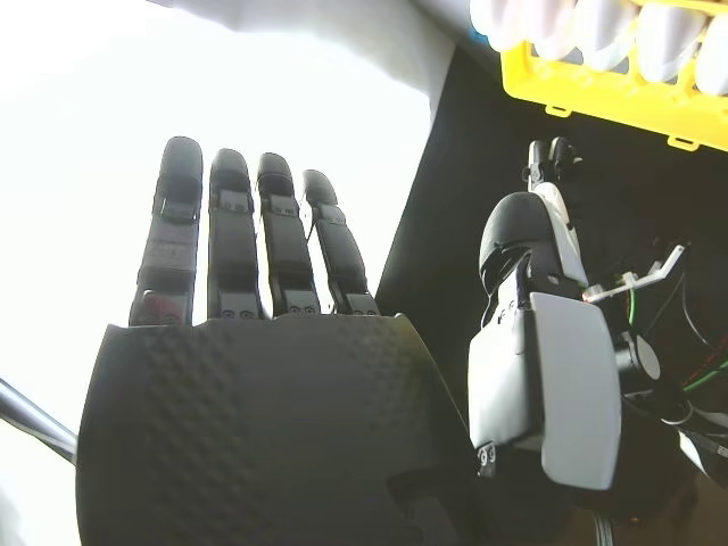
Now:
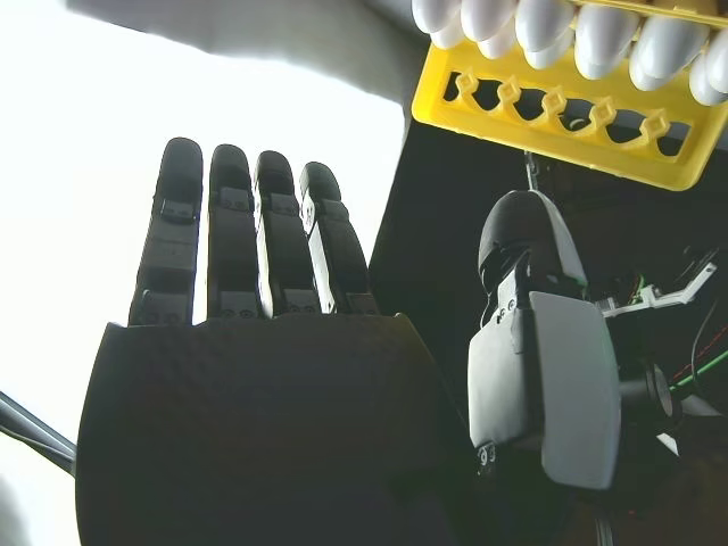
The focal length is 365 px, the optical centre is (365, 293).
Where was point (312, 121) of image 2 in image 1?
[337, 108]
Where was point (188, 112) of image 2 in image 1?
[211, 92]
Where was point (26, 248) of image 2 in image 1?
[35, 230]
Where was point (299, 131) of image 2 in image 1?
[324, 118]
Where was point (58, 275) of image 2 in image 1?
[68, 261]
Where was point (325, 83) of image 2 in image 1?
[354, 69]
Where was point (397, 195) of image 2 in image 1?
[418, 190]
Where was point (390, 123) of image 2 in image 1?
[416, 114]
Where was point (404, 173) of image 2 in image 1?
[426, 168]
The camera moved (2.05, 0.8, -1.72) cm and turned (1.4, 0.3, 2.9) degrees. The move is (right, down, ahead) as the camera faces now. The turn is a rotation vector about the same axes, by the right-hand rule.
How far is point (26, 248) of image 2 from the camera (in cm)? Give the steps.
Same point in image 1: (35, 230)
Lens distortion: too large to triangulate
Depth by eye ≈ 28.3 cm
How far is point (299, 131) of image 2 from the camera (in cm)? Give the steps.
Same point in image 1: (324, 118)
Lens distortion: small
Without the rotation = (324, 118) rotated by (-1.4, -0.3, -2.9) degrees = (314, 131)
Parallax in x = 314 - 299 = 15 px
Pixels from centre = 314 - 365 = -51 px
Depth = (focal length × move right - pixels from centre × move ahead) / parallax = (365 × 2.05 - (-51) × (-1.72)) / 15 = (748.25 - 87.72) / 15 = 660.53 / 15 = 44.0 cm
